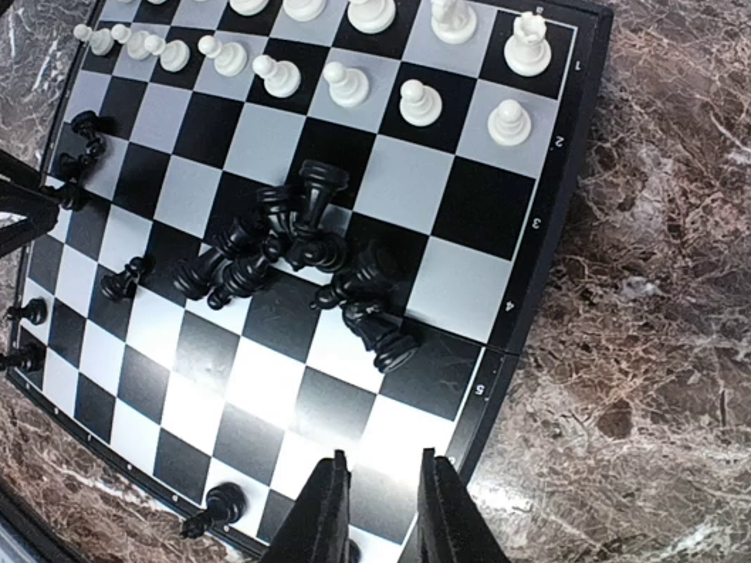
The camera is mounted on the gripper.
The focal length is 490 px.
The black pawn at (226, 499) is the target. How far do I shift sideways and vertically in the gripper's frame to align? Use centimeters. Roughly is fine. 7 centimeters to the left, 11 centimeters down
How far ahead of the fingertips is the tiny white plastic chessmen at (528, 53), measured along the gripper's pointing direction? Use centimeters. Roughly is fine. 11 centimeters
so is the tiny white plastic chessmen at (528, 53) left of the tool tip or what no
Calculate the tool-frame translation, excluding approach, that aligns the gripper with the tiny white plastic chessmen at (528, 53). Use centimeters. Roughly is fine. 5 centimeters to the right, 7 centimeters up
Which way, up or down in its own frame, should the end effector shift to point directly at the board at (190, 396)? down
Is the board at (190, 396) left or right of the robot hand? left
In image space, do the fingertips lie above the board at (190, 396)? no
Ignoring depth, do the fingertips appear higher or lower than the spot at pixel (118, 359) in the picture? lower
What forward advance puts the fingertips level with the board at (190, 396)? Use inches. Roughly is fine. 3 inches
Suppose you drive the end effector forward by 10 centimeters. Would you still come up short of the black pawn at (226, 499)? no
